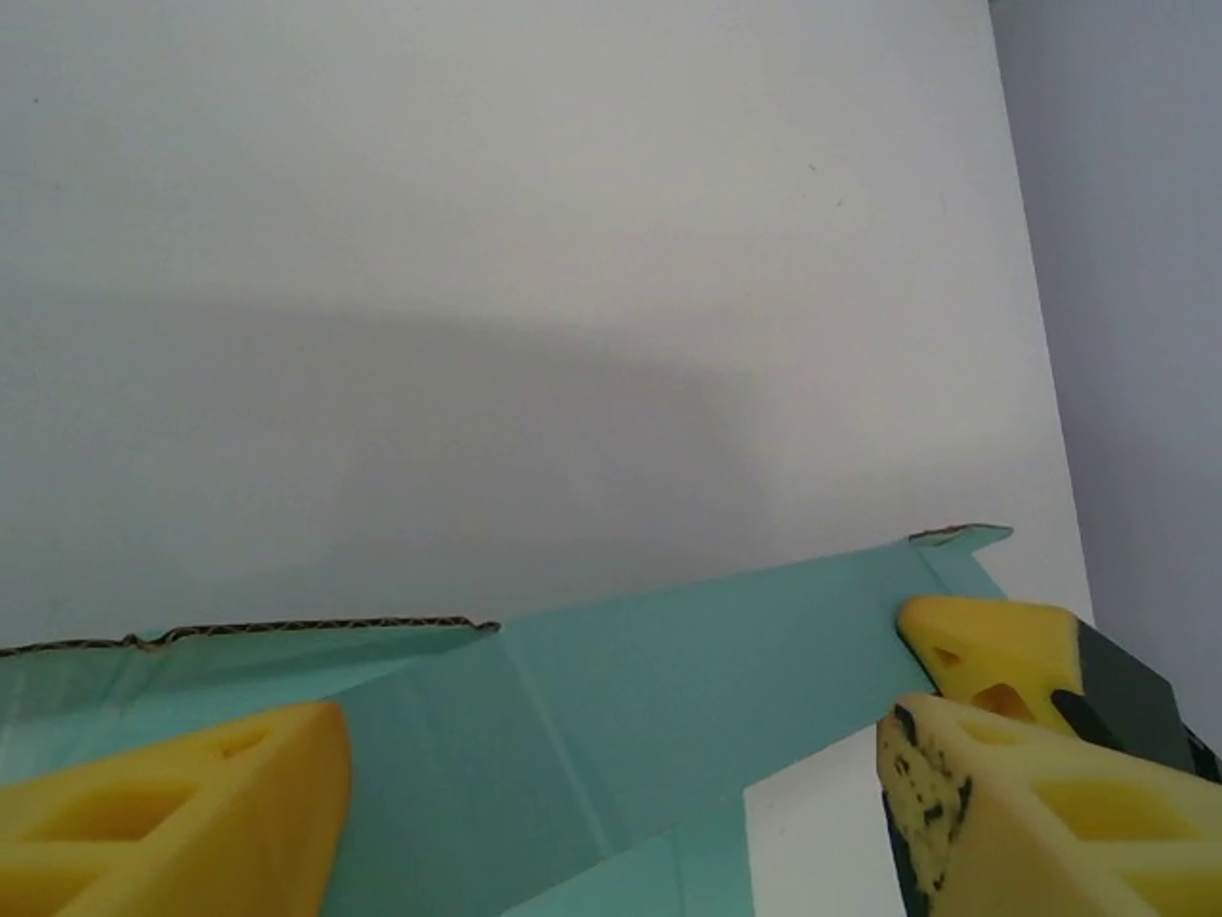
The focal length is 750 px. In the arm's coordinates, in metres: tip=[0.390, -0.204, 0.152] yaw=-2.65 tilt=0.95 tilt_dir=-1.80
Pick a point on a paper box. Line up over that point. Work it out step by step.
Paper box: at (554, 763)
Spot straight below the gripper: (457, 707)
Gap right in the image ≈ 0.016 m
Gap up in the image ≈ -0.010 m
Image right, in the arm's axes = (cos(yaw), sin(yaw)) = (cos(-2.65), sin(-2.65)) = (-0.882, -0.472)
Image up, in the arm's axes = (-sin(yaw), cos(yaw)) = (0.472, -0.882)
Move = gap right × image right + gap up × image up = 0.016 × (-0.882, -0.472) + (-0.010) × (0.472, -0.882) = (-0.019, 0.001) m
New position = tip + move = (0.390, -0.204) + (-0.019, 0.001) = (0.371, -0.203) m
Length of the move = √((-0.019)² + 0.001²) = 0.019 m
Lined up already (within 0.02 m)? 0.019 < 0.02, so yes
